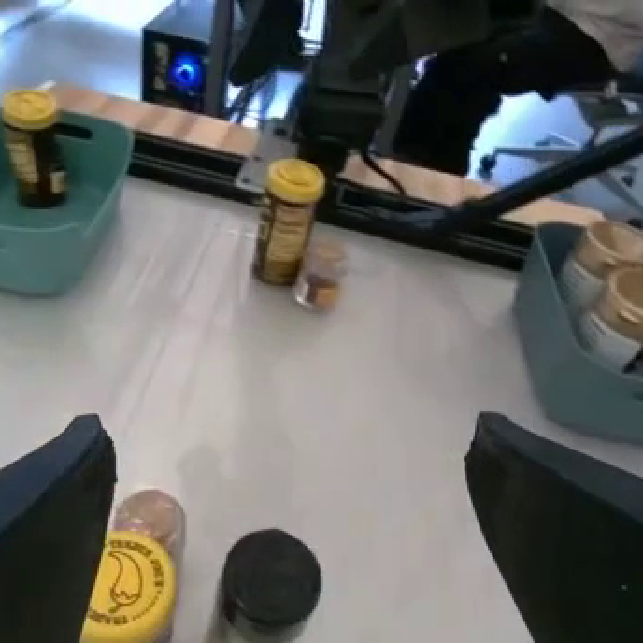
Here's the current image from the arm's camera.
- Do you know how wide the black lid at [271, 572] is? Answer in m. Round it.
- Approximately 0.04 m
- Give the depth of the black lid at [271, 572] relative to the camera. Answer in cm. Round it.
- Approximately 27 cm
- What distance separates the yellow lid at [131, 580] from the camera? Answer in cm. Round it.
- Approximately 25 cm
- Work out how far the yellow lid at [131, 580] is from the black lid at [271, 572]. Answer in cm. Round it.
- Approximately 6 cm
